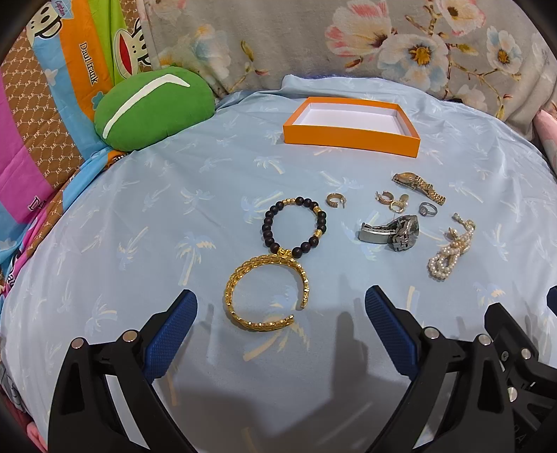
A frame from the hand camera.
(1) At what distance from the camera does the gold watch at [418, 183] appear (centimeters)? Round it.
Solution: Around 20 cm
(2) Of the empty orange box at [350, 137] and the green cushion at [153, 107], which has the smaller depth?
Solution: The empty orange box
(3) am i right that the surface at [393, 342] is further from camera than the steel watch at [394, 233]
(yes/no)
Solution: No
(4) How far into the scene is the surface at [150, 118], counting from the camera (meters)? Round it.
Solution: Around 0.43 m
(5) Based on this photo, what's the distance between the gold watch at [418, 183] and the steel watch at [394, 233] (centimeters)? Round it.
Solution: Around 9 cm
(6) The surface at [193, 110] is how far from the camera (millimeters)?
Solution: Around 484 mm
